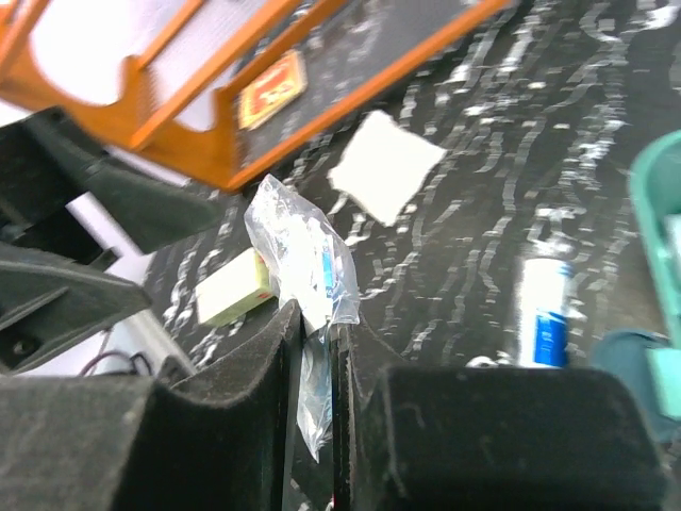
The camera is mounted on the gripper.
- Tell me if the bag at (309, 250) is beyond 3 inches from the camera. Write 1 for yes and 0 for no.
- 1
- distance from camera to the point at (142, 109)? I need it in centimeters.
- About 49.1 centimeters
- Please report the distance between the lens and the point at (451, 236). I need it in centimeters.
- About 38.0 centimeters
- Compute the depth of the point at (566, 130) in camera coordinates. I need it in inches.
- About 13.3 inches
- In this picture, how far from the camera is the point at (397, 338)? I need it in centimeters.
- About 39.0 centimeters
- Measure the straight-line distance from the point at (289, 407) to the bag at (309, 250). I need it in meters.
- About 0.058 meters
